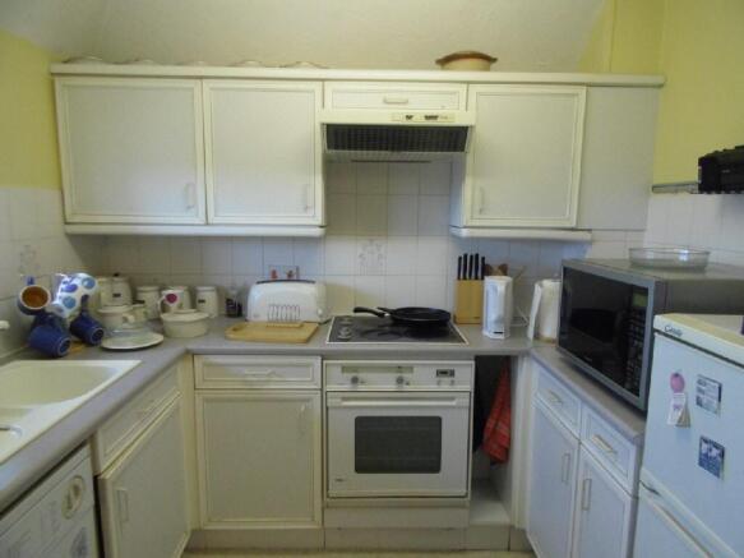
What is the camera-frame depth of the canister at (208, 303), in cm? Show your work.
Opposite edges: (211, 285), (211, 317)
True size across the line of sight ~ 15.8 cm
Size in pixels = 317 - 285 = 32 px
Focal length ~ 470 px
Depth = focal length * true size / size in pixels = 470 * 15.8 / 32 = 232.1 cm
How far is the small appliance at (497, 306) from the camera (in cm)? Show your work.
Opposite edges: (498, 275), (496, 338)
True size across the line of sight ~ 27.1 cm
Size in pixels = sqrt((498 - 496)**2 + (338 - 275)**2) = 63 px
Depth = focal length * true size / size in pixels = 470 * 27.1 / 63 = 202.2 cm
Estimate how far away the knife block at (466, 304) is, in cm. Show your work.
Opposite edges: (469, 279), (467, 324)
True size across the line of sight ~ 21.1 cm
Size in pixels = sqrt((469 - 467)**2 + (324 - 279)**2) = 45 px
Depth = focal length * true size / size in pixels = 470 * 21.1 / 45 = 220.4 cm
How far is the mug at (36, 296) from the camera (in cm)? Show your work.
Opposite edges: (33, 277), (33, 315)
True size across the line of sight ~ 13.6 cm
Size in pixels = 315 - 277 = 38 px
Depth = focal length * true size / size in pixels = 470 * 13.6 / 38 = 168.2 cm
